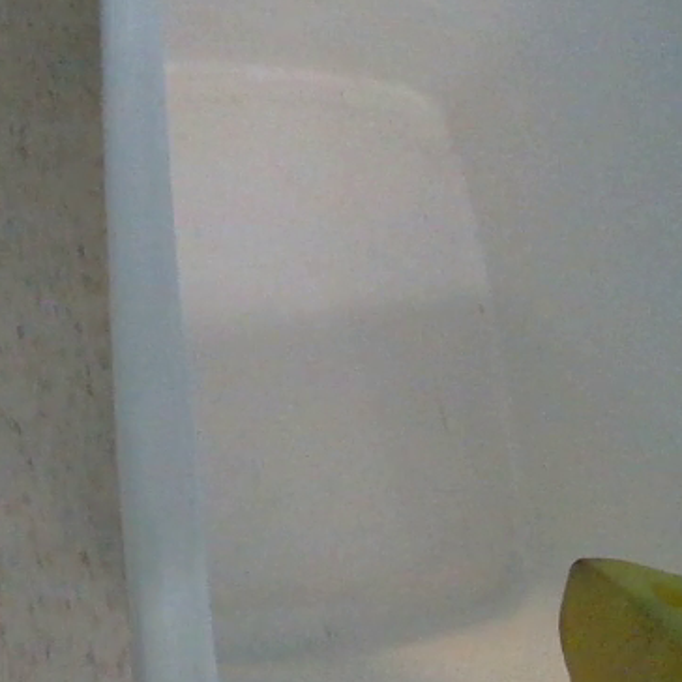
Query: gripper to the plastic bin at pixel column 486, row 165: go left or go right?
Result: Right.
Query: tcp to the plastic bin along the approach axis, how far
A rough figure will do.
Result: 331 millimeters.
